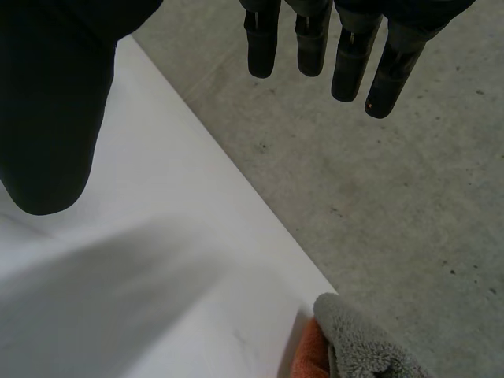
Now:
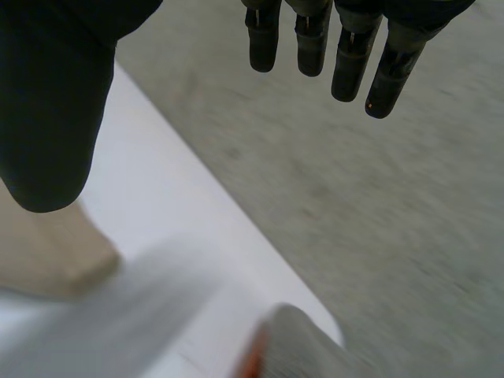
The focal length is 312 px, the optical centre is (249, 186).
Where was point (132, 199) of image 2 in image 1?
[171, 181]
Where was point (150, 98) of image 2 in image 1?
[176, 90]
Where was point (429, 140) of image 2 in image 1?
[463, 139]
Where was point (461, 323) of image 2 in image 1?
[493, 328]
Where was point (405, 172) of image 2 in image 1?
[437, 171]
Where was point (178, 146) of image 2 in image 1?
[205, 137]
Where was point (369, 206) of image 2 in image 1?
[399, 205]
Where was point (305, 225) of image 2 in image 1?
[331, 223]
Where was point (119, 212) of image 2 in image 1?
[161, 192]
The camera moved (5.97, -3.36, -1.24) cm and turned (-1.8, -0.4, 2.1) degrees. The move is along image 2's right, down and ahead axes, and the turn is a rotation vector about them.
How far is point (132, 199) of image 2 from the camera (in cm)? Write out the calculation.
In image 1: (171, 181)
Lens distortion: small
Without the rotation = (171, 181) rotated by (1.8, 0.4, -2.1) degrees = (173, 174)
Parallax in x = 173 - 132 = 41 px
Pixels from centre = 173 - 249 = -76 px
Depth = (focal length * move right - pixels from centre * move ahead) / parallax = (312 * 5.97 - (-76) * (-1.24)) / 41 = (1862.64 - 94.24) / 41 = 1768.4 / 41 = 43.1 cm
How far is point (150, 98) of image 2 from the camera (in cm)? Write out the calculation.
In image 1: (176, 90)
Lens distortion: small
Without the rotation = (176, 90) rotated by (1.8, 0.4, -2.1) degrees = (174, 82)
Parallax in x = 174 - 150 = 24 px
Pixels from centre = 174 - 249 = -75 px
Depth = (focal length * move right - pixels from centre * move ahead) / parallax = (312 * 5.97 - (-75) * (-1.24)) / 24 = (1862.64 - 93) / 24 = 1769.64 / 24 = 73.7 cm
